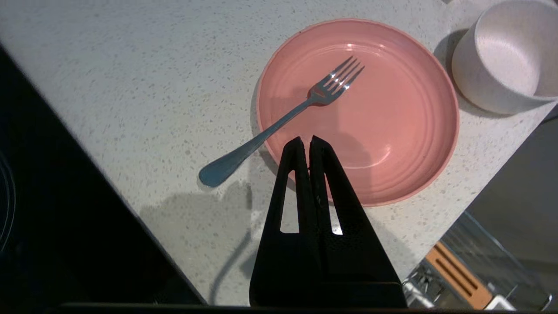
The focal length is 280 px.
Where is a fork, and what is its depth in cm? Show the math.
Location: (279, 124)
Opposite edges: (202, 184), (361, 64)
Apparent size = √((361 - 202)² + (184 - 64)²) = 199 px
Physical size ≈ 20.4 cm
Depth = focal length × physical size / apparent size = 280 × 20.4 / 199 = 28.7 cm
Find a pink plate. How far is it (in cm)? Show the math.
Location: (392, 118)
Opposite edges: (268, 63), (452, 151)
Apparent size = √((452 - 268)² + (151 - 63)²) = 204 px
Physical size ≈ 19.3 cm
Depth = focal length × physical size / apparent size = 280 × 19.3 / 204 = 26.5 cm
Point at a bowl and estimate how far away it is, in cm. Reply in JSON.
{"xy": [506, 56], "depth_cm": 30.2}
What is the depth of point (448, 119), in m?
0.270
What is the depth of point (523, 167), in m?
0.479
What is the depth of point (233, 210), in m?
0.272
